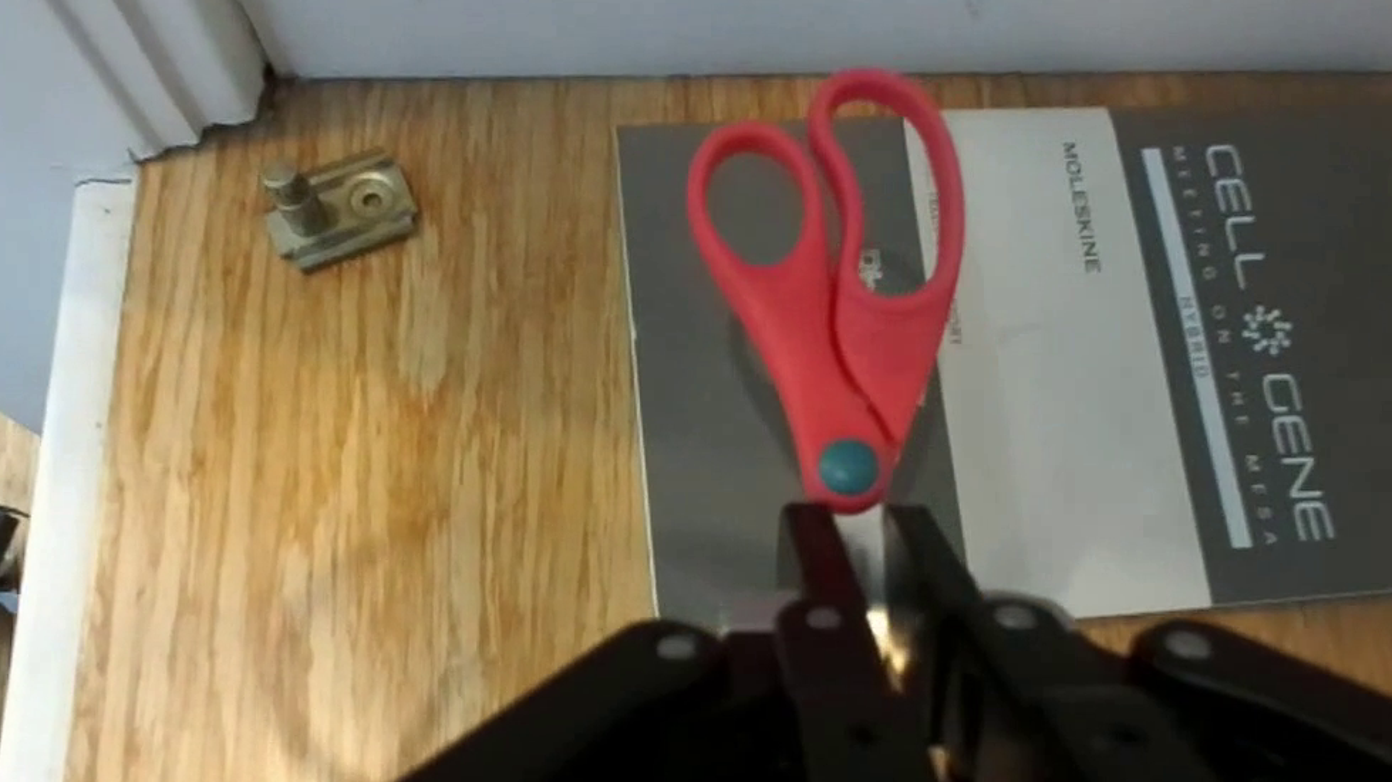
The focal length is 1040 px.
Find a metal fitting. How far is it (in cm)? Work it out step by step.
Position in the image: (341, 209)
Edges: (268, 223), (414, 198)
Apparent size = sqrt((414 - 268)^2 + (223 - 198)^2) = 148 px
Physical size ≈ 3.5 cm
Distance = focal length * physical size / apparent size = 1040 * 3.5 / 148 = 24.6 cm
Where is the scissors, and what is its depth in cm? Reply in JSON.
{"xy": [785, 303], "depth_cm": 18.5}
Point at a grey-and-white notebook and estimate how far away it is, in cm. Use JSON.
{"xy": [1079, 471], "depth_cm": 24.6}
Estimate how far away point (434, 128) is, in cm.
26.5
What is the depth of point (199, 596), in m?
0.227
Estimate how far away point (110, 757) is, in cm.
21.7
